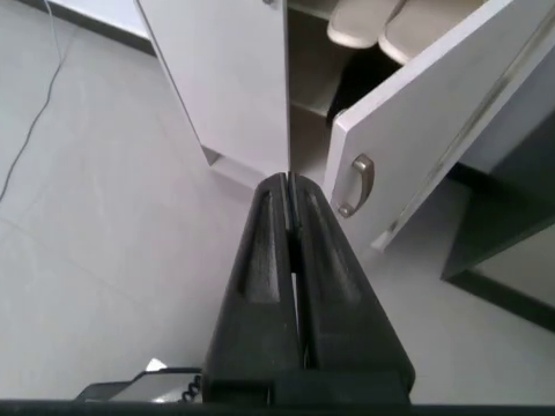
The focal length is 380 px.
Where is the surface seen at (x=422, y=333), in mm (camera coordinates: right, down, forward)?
(364, 317, 970)

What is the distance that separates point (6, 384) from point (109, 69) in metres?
1.050

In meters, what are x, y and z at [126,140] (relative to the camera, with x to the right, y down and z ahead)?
(-0.498, -0.223, 1.218)

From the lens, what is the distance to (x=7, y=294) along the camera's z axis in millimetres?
1116

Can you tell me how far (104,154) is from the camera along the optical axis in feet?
3.972

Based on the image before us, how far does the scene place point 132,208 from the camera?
44.98 inches

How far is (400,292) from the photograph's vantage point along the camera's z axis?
1.002 m

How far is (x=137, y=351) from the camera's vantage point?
3.384 feet

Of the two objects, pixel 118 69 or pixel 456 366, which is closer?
pixel 456 366

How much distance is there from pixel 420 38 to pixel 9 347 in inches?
51.07

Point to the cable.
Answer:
(5,198)

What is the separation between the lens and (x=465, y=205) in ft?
3.496

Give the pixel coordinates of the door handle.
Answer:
(364, 180)

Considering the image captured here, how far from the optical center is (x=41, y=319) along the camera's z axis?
42.76 inches

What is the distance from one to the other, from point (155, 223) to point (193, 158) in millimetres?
232

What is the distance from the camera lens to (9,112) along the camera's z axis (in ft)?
4.301

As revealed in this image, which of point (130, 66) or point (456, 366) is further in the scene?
point (130, 66)

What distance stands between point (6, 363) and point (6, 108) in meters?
0.882
